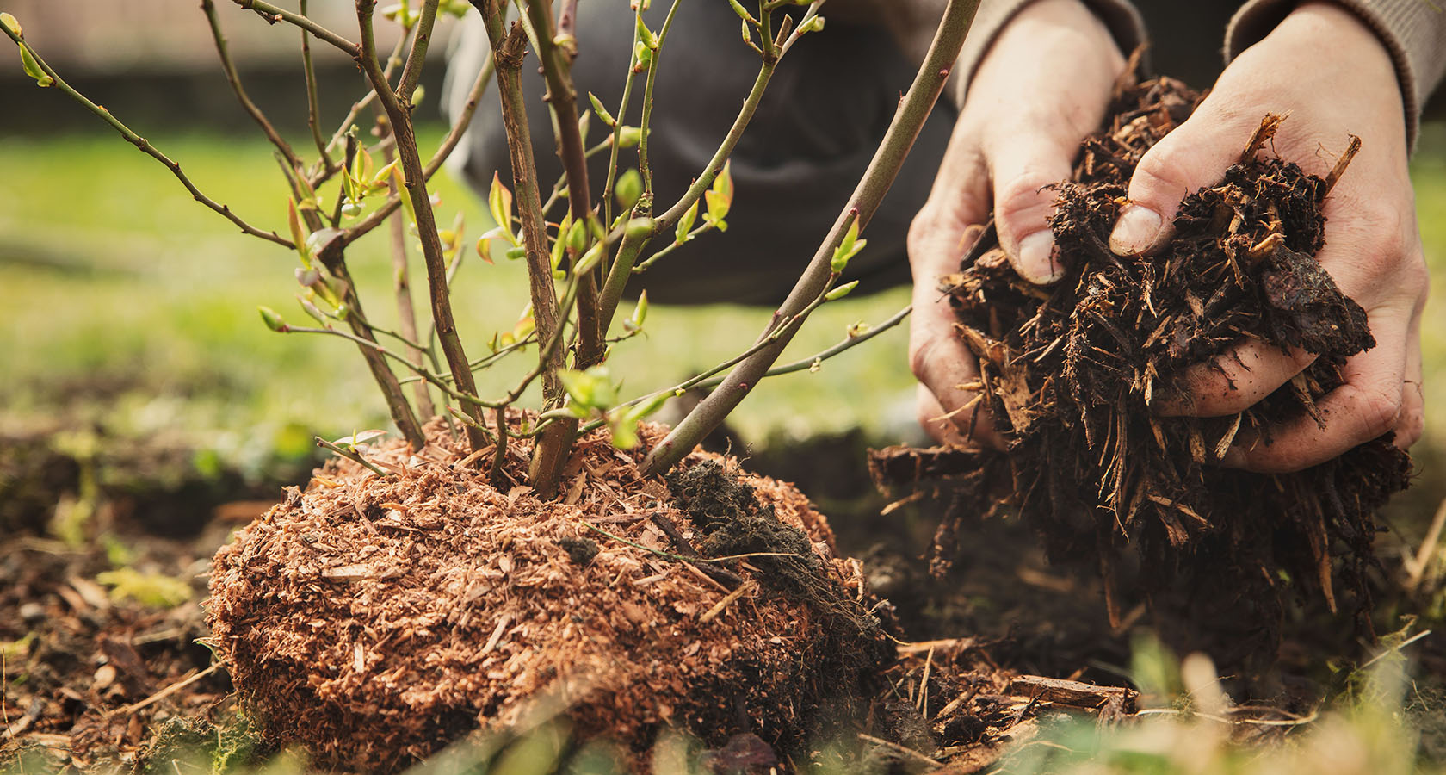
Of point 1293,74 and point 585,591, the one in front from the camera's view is point 585,591.
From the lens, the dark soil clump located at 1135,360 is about 32.9 cm away.
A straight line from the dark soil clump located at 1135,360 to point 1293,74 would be 11.6 cm long.
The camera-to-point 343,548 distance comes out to 31.9 cm.
